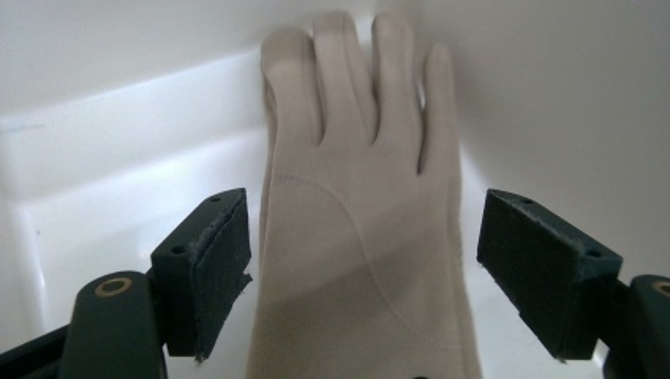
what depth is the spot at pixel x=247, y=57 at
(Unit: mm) 194 mm.
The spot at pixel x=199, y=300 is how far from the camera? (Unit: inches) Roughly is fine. 3 in.
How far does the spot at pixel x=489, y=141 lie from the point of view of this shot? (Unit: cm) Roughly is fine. 18 cm.
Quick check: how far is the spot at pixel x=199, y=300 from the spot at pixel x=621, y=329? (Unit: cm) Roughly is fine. 8 cm.
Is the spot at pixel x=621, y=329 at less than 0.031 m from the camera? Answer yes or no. No.
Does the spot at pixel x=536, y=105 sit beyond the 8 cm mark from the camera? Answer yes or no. Yes.
